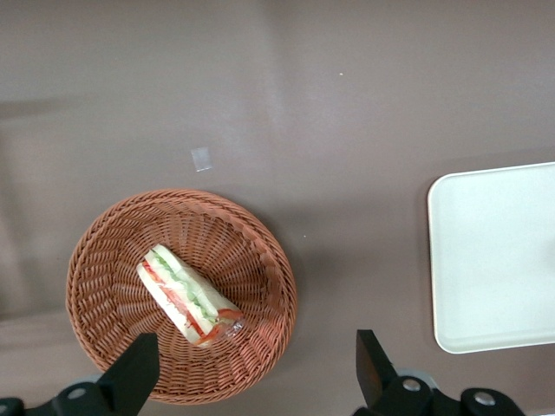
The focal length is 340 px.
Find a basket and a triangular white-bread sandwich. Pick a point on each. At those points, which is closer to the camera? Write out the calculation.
Basket: pixel (212, 233), depth ~ 46.0 cm
Triangular white-bread sandwich: pixel (199, 311), depth ~ 37.6 cm
Depths: 37.6 < 46.0
Closer to the camera: triangular white-bread sandwich
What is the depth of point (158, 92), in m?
0.45
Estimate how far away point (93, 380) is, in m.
0.10
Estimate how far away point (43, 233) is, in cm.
47.5
